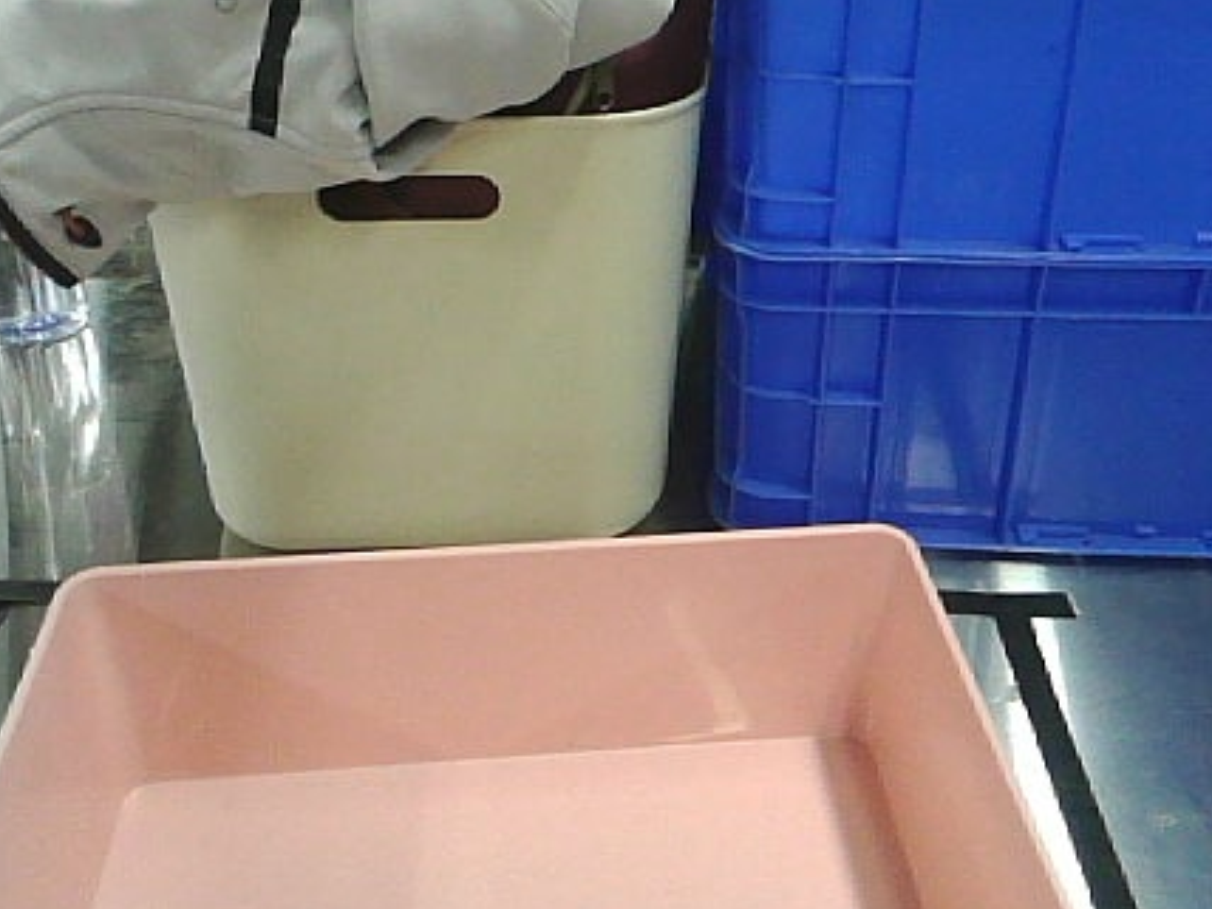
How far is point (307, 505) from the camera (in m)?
0.664
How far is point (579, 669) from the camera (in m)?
0.553
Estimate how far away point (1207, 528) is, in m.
0.681
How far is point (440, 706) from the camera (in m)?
0.556
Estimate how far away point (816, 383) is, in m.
0.651
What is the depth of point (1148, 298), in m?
0.630
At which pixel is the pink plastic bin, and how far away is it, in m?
(780, 737), 0.574 m
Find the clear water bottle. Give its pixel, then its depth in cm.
(32, 304), 87.0 cm
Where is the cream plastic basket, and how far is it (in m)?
(477, 338), 0.626 m
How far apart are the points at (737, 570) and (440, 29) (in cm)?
23.5
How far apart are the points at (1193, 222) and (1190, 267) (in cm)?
2.0
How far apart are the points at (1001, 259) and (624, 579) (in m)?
0.220
